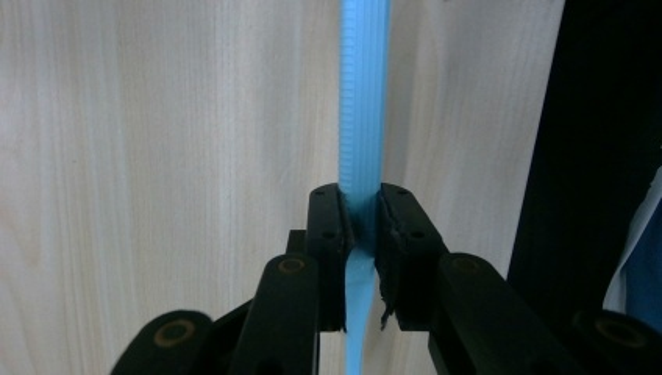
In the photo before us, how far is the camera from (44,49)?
15.1 centimetres

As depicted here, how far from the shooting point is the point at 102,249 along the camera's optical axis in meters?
0.175

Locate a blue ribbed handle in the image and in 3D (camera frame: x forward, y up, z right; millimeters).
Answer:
[363, 94], at (80, 22, 8)

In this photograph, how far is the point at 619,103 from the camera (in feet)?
0.636

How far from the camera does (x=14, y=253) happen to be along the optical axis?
0.176 metres

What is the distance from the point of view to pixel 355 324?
111 mm

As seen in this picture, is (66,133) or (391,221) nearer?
(391,221)

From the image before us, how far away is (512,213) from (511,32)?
8.4cm

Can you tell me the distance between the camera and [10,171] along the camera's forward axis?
0.165m

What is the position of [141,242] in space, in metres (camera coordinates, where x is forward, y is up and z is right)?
(0.174, -0.029, -0.098)

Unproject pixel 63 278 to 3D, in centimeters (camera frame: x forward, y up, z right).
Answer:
(18.0, -4.9, -14.3)

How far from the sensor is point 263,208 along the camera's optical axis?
0.552 feet

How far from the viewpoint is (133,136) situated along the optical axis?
0.160 metres

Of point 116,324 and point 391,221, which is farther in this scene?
point 116,324

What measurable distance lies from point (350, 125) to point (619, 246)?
9.22 inches

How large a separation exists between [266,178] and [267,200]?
0.44 inches

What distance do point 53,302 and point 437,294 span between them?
0.212 metres
